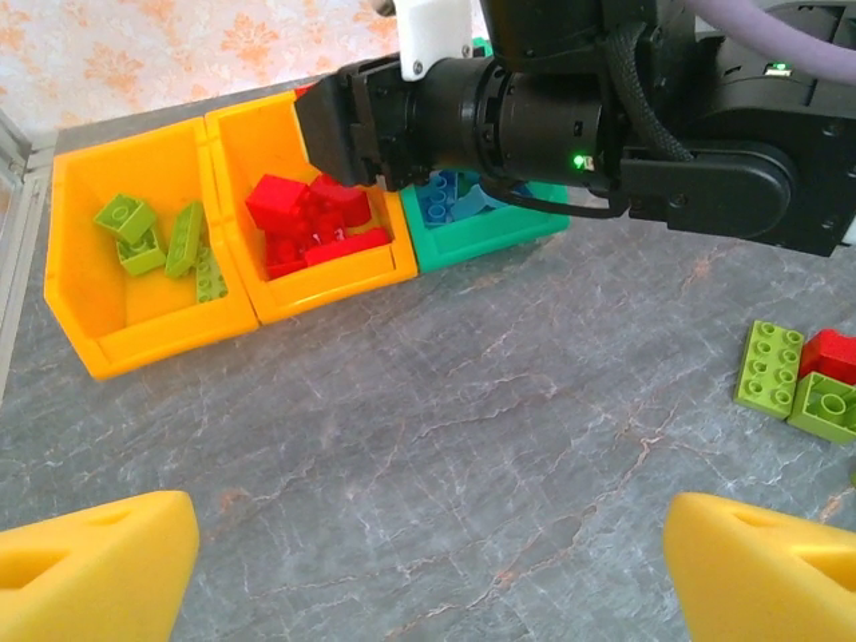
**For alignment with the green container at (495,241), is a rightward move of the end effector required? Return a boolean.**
true

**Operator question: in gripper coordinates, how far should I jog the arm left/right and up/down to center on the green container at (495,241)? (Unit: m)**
right 0.049m, down 0.044m

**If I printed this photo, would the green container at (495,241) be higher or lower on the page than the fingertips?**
higher

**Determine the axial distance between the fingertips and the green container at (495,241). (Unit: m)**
roughly 0.308m

